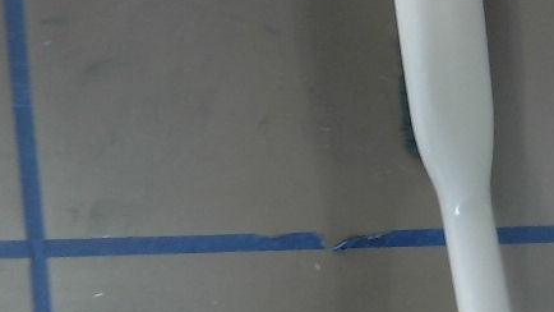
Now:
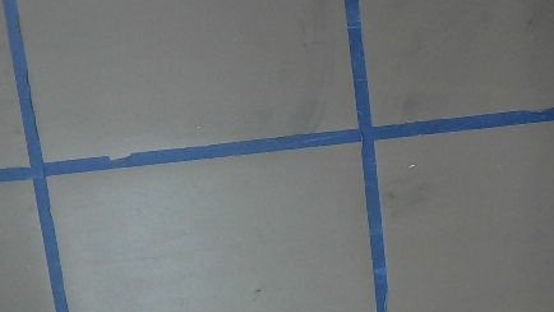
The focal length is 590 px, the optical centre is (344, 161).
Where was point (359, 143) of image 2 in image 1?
[26, 260]
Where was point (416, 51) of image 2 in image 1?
[108, 146]
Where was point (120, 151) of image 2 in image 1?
out of view
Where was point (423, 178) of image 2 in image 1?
[113, 311]
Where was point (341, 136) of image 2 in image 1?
[2, 248]
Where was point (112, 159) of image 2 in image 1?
out of view
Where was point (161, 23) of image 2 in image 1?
out of view
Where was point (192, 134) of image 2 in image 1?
out of view
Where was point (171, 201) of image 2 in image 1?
out of view
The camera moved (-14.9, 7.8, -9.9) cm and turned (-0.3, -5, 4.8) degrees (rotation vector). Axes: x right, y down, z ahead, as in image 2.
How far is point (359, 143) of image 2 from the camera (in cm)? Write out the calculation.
In image 1: (26, 260)
Lens distortion: small
With the camera's turn undone = (26, 260) rotated by (0.3, 5, -4.8) degrees = (99, 276)
Disparity in x = 99 - 359 = -260 px
Pixels from centre = 99 - 344 = -245 px
Depth = (focal length · move right - pixels from centre · move ahead) / disparity = (590 · (-14.9) - (-245) · (-9.9)) / (-260) = (-8791 - 2425.5) / (-260) = -11216.5 / (-260) = 43.1 cm
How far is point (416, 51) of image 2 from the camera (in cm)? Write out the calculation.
In image 1: (108, 146)
Lens distortion: small
With the camera's turn undone = (108, 146) rotated by (0.3, 5, -4.8) degrees = (165, 161)
Disparity in x = 165 - 416 = -251 px
Pixels from centre = 165 - 344 = -179 px
Depth = (focal length · move right - pixels from centre · move ahead) / disparity = (590 · (-14.9) - (-179) · (-9.9)) / (-251) = (-8791 - 1772.1) / (-251) = -10563.1 / (-251) = 42.1 cm
